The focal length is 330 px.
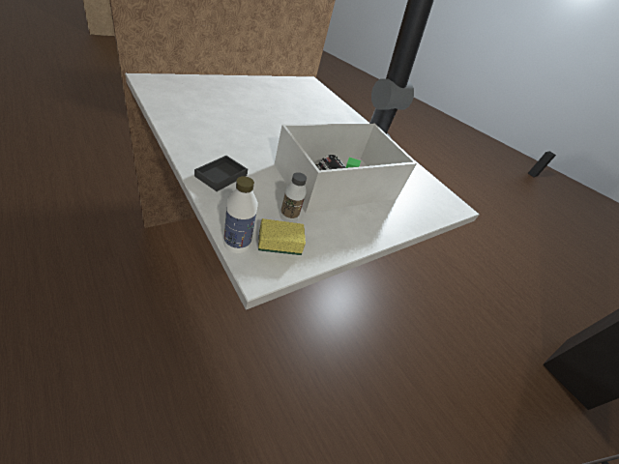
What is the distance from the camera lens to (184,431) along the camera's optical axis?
1.016 metres

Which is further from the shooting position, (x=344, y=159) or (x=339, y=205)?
(x=344, y=159)

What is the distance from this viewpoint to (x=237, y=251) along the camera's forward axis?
64.4 centimetres

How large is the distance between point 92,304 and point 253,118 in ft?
3.013

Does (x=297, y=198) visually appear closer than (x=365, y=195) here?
Yes

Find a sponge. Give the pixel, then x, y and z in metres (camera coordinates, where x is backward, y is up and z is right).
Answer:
(281, 237), at (-0.654, -0.011, -0.055)

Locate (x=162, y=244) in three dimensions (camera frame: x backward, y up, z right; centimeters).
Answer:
(-149.2, -5.5, -67.6)

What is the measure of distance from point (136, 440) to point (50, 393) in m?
0.307

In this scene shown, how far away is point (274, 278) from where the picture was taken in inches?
24.61

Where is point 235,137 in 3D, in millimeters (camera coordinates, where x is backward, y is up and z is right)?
(-942, 273, -214)

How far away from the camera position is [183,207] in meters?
1.569

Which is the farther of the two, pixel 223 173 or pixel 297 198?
pixel 223 173

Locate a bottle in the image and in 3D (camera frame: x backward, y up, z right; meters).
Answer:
(240,217), at (-0.579, 0.027, -0.123)

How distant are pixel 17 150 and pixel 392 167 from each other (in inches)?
76.54

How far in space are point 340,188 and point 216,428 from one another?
0.864m

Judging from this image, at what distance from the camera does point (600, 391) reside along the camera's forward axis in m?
1.365

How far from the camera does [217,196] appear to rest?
2.455 feet

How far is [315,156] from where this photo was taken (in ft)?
3.061

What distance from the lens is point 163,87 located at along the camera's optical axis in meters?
1.048

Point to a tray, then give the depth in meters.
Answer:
(221, 173), 0.806 meters
